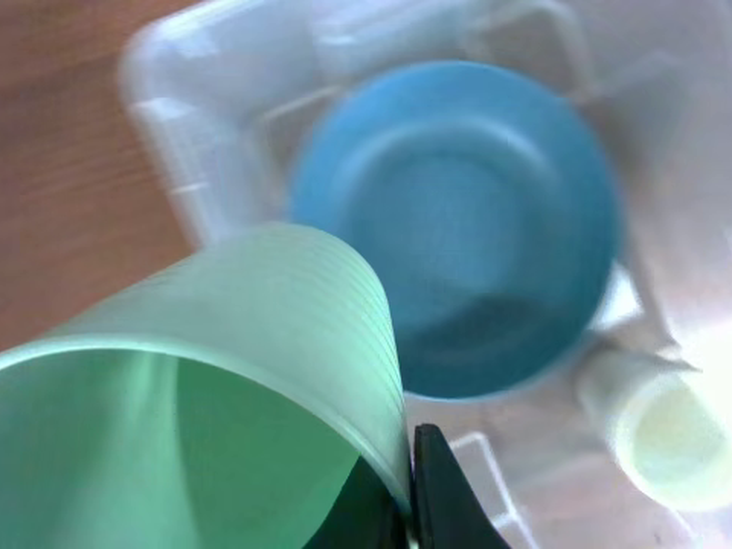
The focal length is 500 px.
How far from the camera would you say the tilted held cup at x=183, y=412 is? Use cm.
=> Approximately 14.0 centimetres.
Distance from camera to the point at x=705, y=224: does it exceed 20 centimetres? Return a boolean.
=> True
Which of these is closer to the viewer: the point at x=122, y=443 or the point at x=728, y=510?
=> The point at x=122, y=443.
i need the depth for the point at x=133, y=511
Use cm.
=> Approximately 11.8 centimetres.
